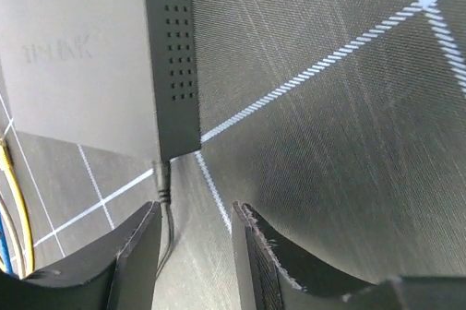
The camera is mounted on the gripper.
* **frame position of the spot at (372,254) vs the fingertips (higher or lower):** lower
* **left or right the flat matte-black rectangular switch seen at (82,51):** left
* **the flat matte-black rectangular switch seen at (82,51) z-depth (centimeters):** 17
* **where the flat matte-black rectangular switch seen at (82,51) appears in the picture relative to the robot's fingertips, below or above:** above
